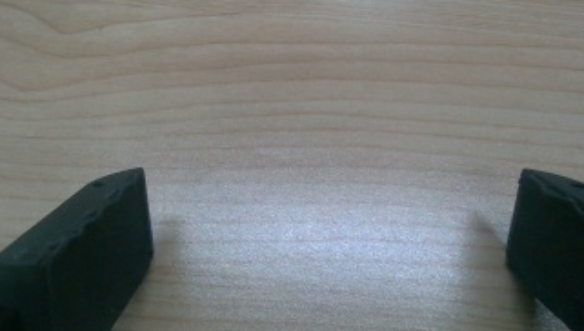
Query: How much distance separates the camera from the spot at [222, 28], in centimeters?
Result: 13.7 centimeters
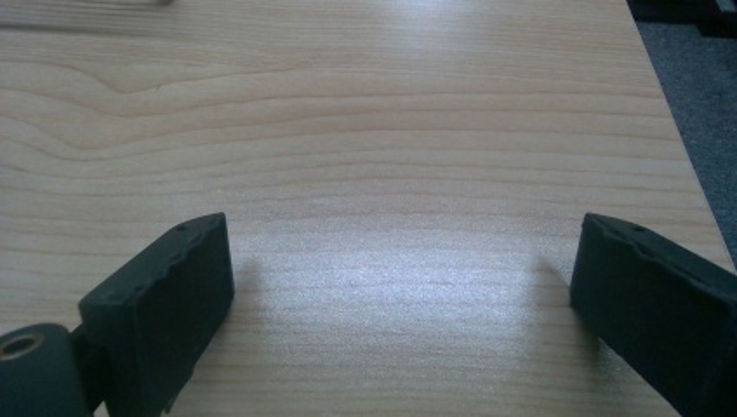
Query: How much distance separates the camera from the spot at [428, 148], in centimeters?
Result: 12.4 centimeters
